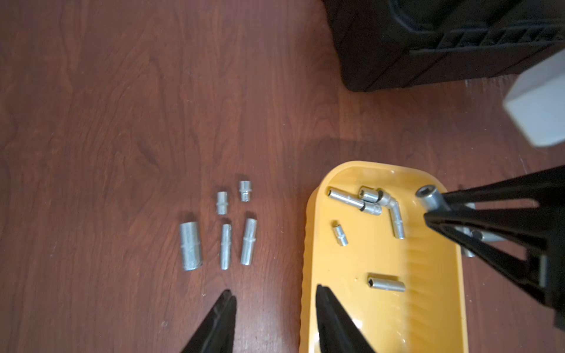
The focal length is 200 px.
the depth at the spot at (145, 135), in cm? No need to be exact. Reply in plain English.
The camera sees the spot at (145, 135) at a depth of 24 cm.
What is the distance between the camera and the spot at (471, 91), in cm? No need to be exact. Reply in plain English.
The depth of the spot at (471, 91) is 34 cm.
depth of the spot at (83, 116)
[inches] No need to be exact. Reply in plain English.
The camera is separated from the spot at (83, 116) by 9 in.
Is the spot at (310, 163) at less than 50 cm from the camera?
Yep.
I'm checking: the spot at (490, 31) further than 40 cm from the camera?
Nope.
